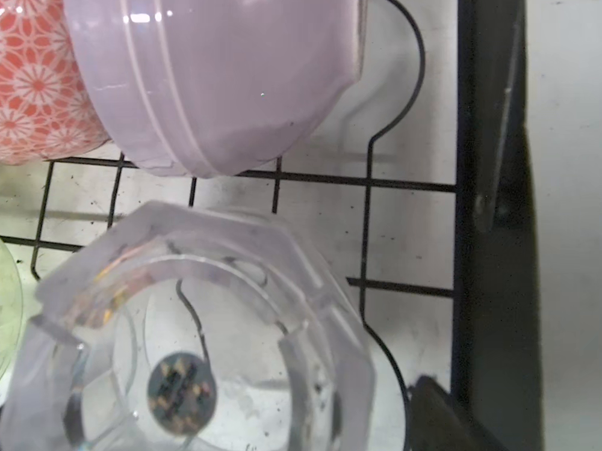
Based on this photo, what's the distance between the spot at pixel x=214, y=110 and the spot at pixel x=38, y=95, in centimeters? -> 5.6 cm
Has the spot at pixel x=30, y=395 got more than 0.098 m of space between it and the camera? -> Nope
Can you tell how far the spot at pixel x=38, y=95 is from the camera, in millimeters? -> 105 mm
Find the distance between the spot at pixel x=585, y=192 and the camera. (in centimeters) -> 18.5 cm
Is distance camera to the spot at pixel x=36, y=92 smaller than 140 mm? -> Yep
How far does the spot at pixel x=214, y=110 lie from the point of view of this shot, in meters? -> 0.099 m
